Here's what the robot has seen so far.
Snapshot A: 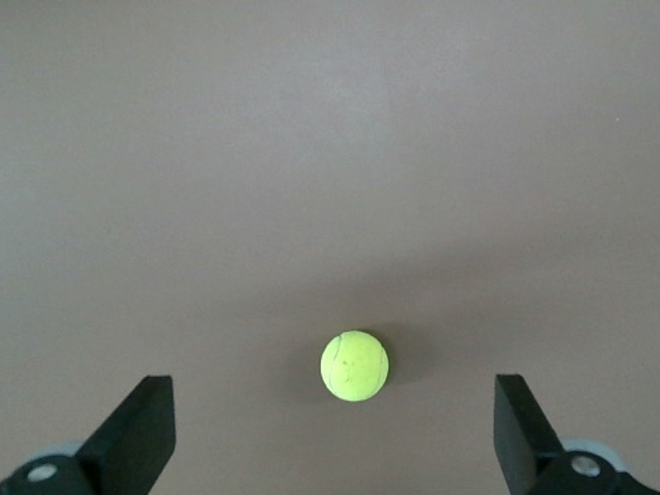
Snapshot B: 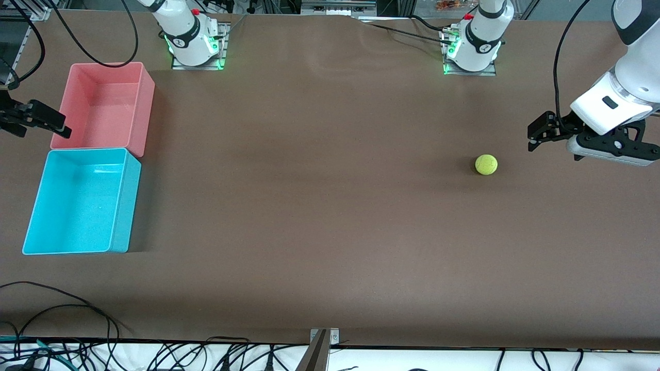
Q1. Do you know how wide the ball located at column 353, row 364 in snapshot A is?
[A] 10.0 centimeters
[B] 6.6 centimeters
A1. [B]

